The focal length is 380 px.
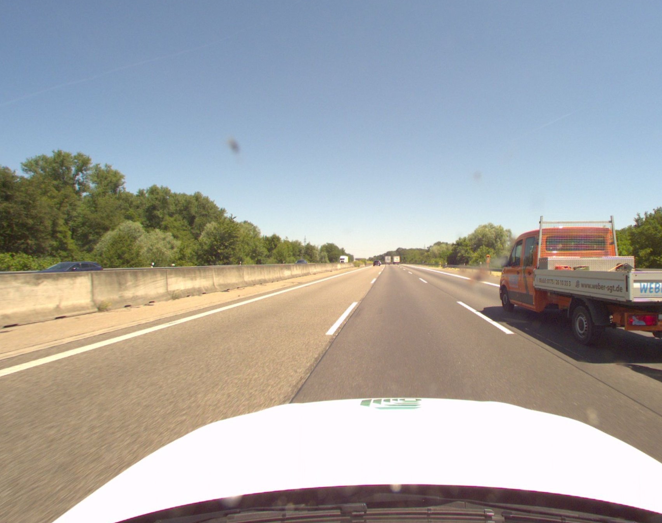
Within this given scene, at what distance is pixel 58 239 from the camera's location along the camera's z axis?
85.9 meters

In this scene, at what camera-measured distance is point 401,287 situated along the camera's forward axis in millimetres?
19769

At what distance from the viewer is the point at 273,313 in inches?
431

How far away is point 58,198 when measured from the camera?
273ft

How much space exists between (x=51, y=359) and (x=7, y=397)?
6.16ft

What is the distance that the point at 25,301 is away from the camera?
10.1 metres

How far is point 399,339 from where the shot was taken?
7030 mm

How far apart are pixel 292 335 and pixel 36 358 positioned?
3.95 meters

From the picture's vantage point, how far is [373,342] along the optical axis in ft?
22.5

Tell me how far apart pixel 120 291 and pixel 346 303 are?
7.11m

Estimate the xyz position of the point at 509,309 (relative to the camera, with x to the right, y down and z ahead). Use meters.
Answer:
(5.33, 1.41, 10.49)

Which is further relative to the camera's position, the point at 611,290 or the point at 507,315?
the point at 507,315

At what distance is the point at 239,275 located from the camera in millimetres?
21702

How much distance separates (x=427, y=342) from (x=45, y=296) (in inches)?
378

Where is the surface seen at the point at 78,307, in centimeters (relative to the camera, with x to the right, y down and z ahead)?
(-666, 121, 1134)

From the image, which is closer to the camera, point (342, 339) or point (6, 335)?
point (342, 339)

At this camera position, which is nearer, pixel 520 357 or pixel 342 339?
pixel 520 357

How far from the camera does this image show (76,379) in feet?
17.8

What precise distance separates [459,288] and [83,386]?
55.2ft

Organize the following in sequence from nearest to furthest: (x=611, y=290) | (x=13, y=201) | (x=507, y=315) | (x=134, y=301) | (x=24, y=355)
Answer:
1. (x=611, y=290)
2. (x=24, y=355)
3. (x=507, y=315)
4. (x=134, y=301)
5. (x=13, y=201)

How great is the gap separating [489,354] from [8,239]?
90.9 m

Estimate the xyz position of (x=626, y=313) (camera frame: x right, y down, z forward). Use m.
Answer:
(4.34, 0.76, 4.92)

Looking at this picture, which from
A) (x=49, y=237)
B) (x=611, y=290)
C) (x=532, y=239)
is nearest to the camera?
(x=611, y=290)
